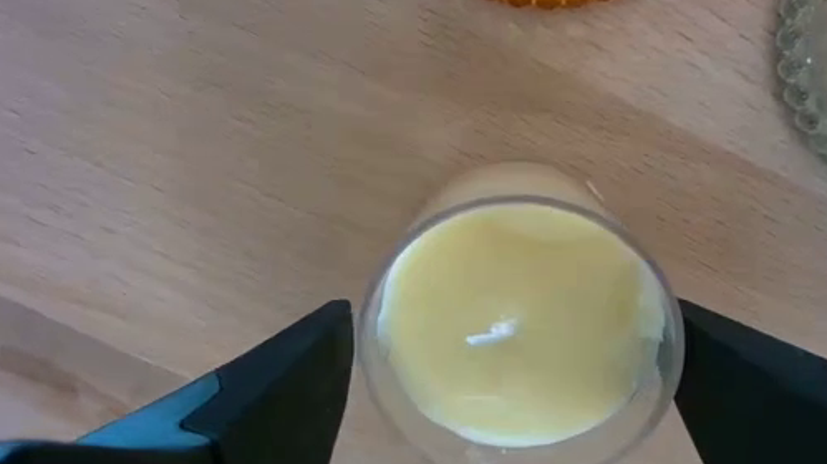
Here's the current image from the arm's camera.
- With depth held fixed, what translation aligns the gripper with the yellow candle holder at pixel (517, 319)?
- Left by 0.1cm, up by 0.8cm.
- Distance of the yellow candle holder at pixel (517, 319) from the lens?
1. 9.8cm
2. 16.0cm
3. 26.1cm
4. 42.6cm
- 1.
